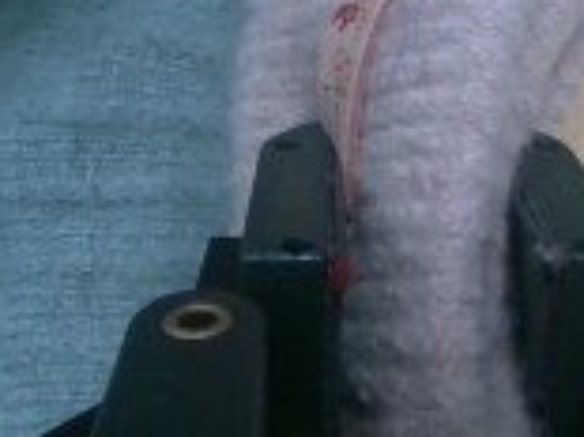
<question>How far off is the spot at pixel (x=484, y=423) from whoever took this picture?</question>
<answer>Approximately 0.08 m.</answer>
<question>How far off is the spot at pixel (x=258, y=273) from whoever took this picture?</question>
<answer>Approximately 0.08 m.</answer>
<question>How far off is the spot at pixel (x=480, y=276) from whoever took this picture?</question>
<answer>Approximately 0.09 m.</answer>
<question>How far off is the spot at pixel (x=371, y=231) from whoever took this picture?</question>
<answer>Approximately 0.09 m.</answer>
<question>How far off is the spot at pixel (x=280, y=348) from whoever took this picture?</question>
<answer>Approximately 0.08 m.</answer>
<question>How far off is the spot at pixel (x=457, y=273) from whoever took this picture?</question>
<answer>Approximately 0.09 m.</answer>
